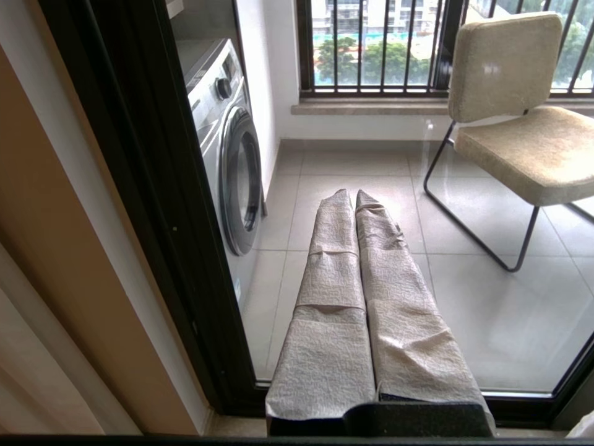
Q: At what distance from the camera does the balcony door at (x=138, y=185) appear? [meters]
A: 0.691 m
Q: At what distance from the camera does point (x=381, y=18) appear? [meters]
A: 1.920 m
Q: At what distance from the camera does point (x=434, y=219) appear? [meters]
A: 1.772 m
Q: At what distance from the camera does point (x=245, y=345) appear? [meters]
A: 1.047 m
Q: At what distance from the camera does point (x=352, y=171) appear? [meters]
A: 2.060 m
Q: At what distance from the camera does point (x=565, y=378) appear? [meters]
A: 1.006 m
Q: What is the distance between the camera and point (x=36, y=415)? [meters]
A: 0.769 m
